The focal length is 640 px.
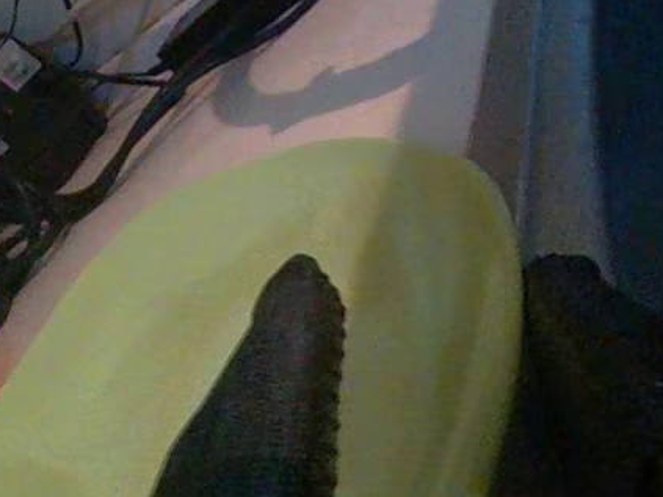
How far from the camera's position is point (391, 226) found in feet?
0.529

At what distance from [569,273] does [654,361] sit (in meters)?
0.022

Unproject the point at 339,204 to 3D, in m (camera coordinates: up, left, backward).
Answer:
(0.013, -0.003, -0.185)

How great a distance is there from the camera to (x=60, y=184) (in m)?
0.527

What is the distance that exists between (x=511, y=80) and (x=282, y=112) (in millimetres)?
144

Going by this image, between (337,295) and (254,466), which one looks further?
(337,295)

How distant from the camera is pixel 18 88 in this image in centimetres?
52.0

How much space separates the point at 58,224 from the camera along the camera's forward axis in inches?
16.81

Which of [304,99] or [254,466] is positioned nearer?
[254,466]

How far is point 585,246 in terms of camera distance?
0.415 feet

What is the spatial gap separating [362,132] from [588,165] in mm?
102

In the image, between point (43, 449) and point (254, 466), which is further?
point (43, 449)

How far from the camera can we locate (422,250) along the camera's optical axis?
0.146 meters

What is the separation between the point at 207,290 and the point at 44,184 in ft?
1.206

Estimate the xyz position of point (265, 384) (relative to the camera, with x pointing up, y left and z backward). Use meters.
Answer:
(-0.015, 0.007, -0.070)

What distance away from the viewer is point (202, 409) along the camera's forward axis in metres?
0.071

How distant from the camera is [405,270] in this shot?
0.481 feet

